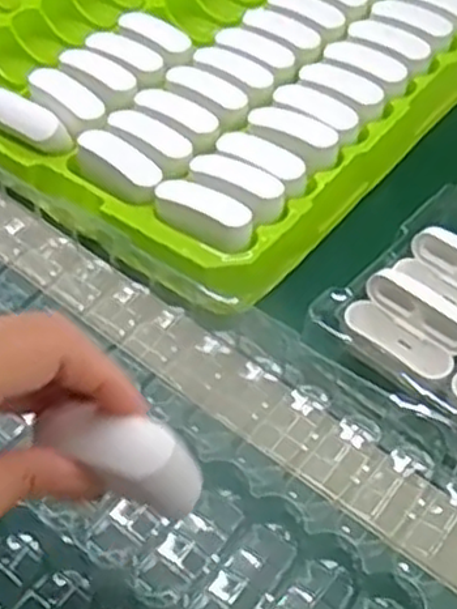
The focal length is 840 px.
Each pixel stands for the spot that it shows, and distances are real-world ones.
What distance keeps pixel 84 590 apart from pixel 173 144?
28.6 cm

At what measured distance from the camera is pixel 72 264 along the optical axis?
1.680 feet

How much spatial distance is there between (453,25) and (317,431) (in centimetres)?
34.4

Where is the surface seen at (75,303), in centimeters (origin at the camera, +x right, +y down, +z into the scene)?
(-8.9, 0.0, 49.2)

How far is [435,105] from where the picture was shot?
599 mm

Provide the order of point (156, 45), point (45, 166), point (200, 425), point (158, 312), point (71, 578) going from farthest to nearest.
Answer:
point (156, 45) > point (45, 166) > point (158, 312) > point (200, 425) > point (71, 578)

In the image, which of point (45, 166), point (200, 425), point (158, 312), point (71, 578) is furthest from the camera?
point (45, 166)

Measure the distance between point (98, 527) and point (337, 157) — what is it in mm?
279

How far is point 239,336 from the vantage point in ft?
1.57

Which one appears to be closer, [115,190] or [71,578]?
[71,578]

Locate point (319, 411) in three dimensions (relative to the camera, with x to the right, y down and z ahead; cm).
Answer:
(4.8, 5.7, 44.4)

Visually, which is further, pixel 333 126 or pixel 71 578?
pixel 333 126

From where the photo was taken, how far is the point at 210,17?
2.284ft

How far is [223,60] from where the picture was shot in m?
0.60

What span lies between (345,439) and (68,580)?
0.505ft

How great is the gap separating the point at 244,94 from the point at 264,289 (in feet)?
0.50

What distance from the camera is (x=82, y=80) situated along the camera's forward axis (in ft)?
1.93

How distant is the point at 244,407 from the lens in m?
0.45

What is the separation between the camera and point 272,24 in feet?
2.05

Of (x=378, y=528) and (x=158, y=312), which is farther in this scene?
(x=158, y=312)

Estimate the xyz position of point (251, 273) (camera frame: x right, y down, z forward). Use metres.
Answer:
(0.014, -0.018, 0.499)

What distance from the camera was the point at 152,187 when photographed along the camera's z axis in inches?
20.38

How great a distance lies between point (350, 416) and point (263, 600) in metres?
0.11
